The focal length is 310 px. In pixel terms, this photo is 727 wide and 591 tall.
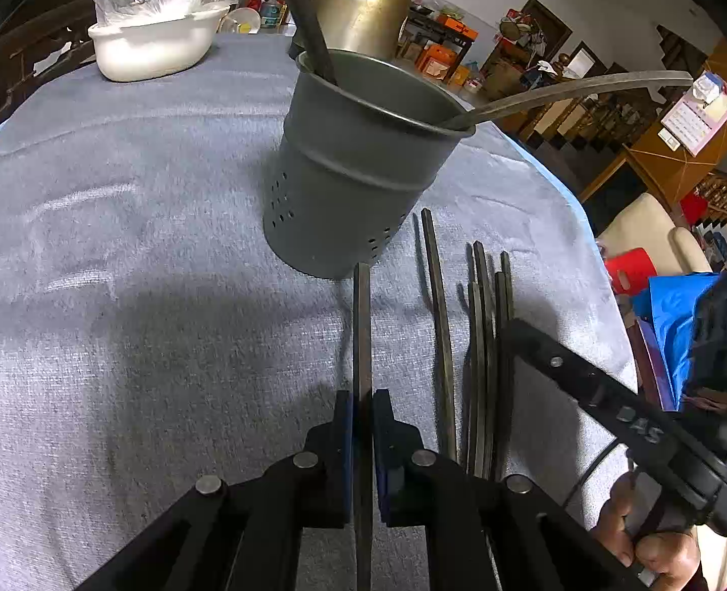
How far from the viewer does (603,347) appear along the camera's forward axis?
25.1 cm

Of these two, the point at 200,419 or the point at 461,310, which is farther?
the point at 461,310

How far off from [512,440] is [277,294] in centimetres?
16.3

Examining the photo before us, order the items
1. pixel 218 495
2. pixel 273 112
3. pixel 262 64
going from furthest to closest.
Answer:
pixel 262 64 → pixel 273 112 → pixel 218 495

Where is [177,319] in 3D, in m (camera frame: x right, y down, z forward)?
(-0.087, 0.010, 0.126)

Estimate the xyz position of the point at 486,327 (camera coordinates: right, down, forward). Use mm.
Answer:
(79, 19, 188)

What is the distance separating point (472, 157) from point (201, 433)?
0.39 metres

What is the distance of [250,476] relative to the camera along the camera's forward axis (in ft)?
0.34

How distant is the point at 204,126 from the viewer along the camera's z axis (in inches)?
8.04

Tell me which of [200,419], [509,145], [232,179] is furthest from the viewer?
[509,145]

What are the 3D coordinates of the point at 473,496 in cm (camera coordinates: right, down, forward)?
(2.6, 4.6, 5.8)

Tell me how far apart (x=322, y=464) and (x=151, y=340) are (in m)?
0.10

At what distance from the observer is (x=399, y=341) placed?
0.17 meters

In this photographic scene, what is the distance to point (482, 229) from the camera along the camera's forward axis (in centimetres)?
26.1

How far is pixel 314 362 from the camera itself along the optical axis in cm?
14.2

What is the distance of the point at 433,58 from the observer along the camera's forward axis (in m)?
2.85

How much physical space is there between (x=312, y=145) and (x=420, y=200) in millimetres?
153

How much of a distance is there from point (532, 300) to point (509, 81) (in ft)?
13.65

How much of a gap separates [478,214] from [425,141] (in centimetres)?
19.4

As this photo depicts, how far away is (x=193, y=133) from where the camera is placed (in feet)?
0.64

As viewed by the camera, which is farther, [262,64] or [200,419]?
[262,64]

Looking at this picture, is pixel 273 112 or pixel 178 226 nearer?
pixel 178 226

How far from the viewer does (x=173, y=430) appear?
0.10 m
